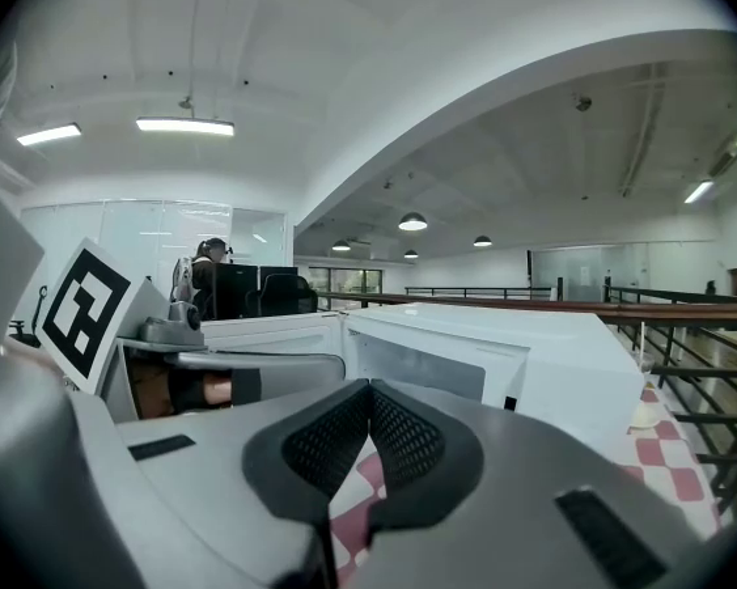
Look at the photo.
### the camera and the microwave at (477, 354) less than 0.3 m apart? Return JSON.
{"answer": true}

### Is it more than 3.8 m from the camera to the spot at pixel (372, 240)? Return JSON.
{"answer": true}

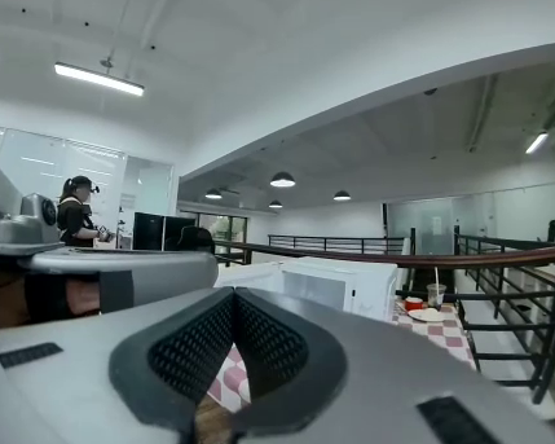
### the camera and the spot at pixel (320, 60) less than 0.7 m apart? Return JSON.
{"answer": false}

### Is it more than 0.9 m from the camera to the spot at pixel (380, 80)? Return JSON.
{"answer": true}

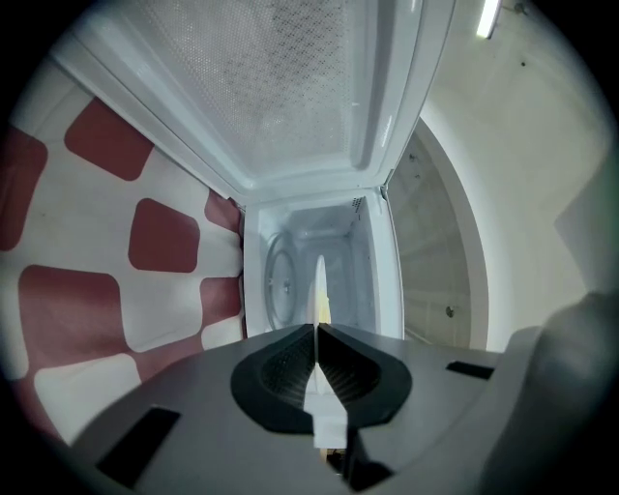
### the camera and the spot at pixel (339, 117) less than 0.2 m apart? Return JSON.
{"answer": true}

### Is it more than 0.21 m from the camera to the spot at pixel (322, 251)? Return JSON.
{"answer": true}

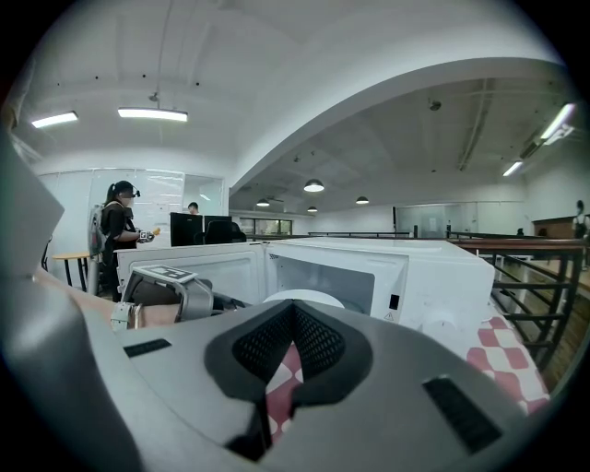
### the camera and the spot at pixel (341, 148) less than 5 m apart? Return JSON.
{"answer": true}

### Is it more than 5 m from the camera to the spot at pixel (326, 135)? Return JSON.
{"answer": false}

